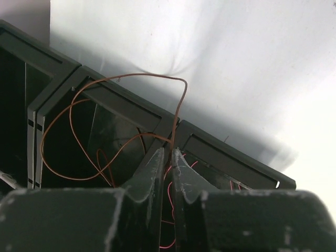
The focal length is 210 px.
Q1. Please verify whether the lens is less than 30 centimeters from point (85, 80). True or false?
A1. true

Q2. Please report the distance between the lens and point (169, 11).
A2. Close to 18.7 centimeters.

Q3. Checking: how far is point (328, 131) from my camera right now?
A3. Close to 17.9 centimeters.

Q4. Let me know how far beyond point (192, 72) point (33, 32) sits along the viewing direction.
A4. By about 5.1 centimeters.

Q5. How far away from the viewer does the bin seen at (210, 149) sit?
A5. Depth: 19.4 centimeters.

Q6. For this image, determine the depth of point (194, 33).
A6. It's about 18.7 centimeters away.

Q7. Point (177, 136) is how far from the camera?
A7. The camera is 19.2 centimeters from point (177, 136).

